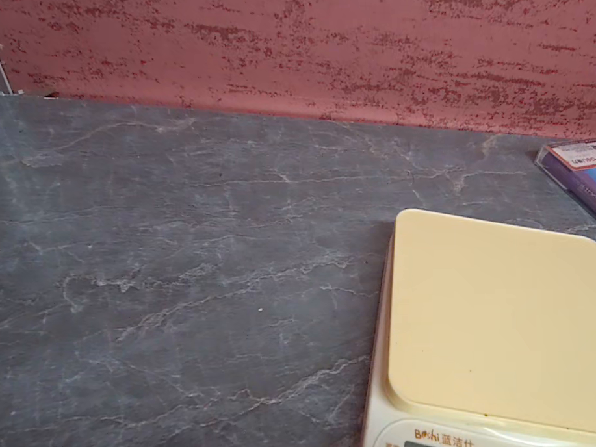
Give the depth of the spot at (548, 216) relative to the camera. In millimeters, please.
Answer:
322 mm
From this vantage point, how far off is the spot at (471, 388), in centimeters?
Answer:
17.1 cm
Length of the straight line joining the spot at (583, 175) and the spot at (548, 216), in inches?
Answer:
1.9 in
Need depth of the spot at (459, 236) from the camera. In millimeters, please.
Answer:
243 mm
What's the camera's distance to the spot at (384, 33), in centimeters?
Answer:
40.4 cm
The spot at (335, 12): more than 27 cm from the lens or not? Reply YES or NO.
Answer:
YES
